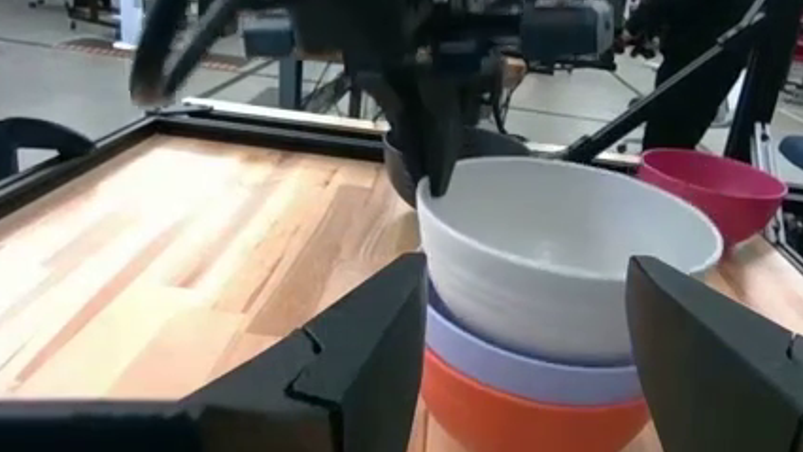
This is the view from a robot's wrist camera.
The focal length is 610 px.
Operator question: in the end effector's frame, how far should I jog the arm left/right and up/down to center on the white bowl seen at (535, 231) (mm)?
right 21 / down 98
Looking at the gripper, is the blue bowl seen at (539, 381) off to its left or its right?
right
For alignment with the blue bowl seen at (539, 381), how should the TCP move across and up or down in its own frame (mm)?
right 13 / down 108
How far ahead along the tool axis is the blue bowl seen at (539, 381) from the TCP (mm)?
112
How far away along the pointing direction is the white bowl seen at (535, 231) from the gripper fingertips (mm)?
235
